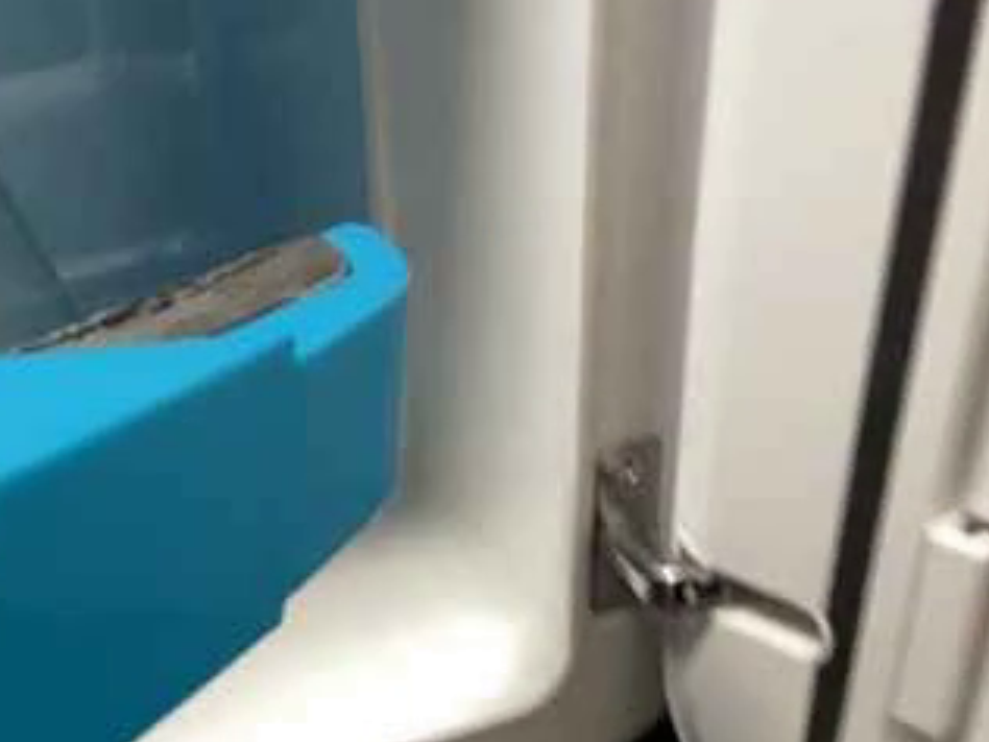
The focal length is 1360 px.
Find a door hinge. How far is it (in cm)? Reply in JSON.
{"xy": [652, 574], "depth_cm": 22.1}
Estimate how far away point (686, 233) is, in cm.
19.5
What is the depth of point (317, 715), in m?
0.248
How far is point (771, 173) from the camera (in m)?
0.180
